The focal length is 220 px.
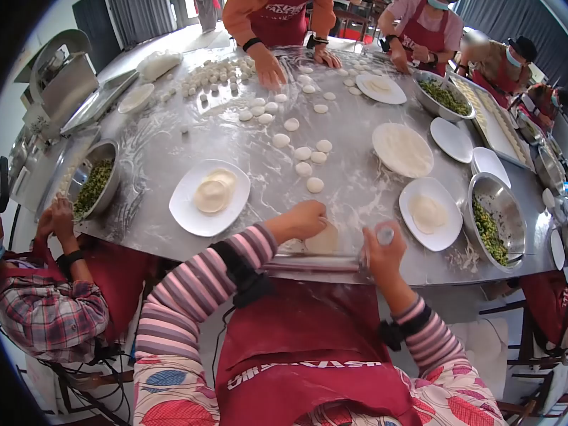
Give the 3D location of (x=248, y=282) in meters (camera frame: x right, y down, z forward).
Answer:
(-0.053, 0.100, 0.303)

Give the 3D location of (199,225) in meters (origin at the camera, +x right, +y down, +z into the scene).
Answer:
(-0.182, 0.026, 0.446)

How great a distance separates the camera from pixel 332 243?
42.9 centimetres

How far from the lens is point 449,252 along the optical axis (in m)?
0.415

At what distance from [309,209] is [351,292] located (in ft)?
0.795

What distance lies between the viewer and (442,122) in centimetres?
57.2

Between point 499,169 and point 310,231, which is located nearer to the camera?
point 310,231

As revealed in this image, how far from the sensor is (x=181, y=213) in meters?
0.453

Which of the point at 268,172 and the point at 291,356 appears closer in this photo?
the point at 291,356

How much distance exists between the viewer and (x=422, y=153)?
47.3 cm

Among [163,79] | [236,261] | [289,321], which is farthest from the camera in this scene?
[163,79]

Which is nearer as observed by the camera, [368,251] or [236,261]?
[236,261]

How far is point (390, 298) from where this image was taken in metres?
0.320

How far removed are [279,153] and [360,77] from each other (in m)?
0.473

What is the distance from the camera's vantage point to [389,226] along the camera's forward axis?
1.059ft

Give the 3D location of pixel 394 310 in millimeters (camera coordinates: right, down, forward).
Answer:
(187, 170, 316)

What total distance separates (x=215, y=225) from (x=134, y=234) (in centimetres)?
24.2

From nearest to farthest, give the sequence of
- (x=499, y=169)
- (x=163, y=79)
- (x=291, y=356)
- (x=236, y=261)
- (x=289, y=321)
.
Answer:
(x=236, y=261) < (x=291, y=356) < (x=289, y=321) < (x=499, y=169) < (x=163, y=79)

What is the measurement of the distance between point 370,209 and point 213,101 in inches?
23.74

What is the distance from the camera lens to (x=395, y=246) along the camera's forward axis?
317mm

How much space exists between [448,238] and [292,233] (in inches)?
15.23

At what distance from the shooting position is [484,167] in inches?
18.42

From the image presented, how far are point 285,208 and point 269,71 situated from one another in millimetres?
445
